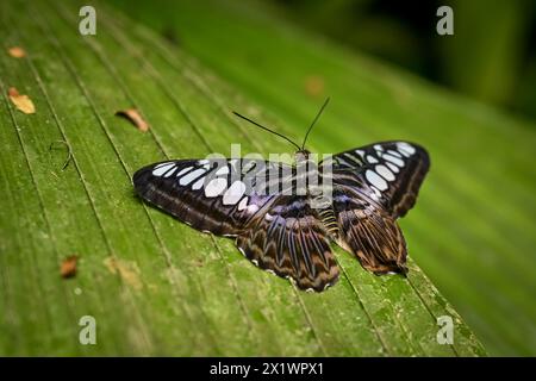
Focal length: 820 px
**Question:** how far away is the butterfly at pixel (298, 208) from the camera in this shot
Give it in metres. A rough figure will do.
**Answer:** About 0.22 metres.

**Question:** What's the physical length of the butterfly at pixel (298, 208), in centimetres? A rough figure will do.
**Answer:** Approximately 7 centimetres.

